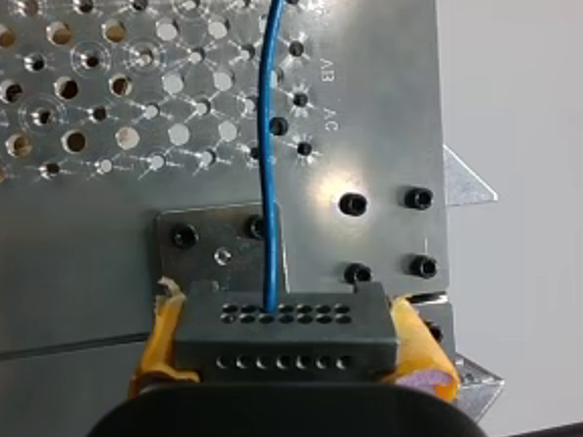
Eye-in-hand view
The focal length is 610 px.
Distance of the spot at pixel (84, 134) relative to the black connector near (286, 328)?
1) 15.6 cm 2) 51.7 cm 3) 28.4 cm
1) 15.6 cm
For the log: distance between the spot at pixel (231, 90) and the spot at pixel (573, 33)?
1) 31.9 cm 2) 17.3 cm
2) 17.3 cm
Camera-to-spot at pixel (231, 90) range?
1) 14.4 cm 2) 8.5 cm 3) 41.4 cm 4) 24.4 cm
4) 24.4 cm
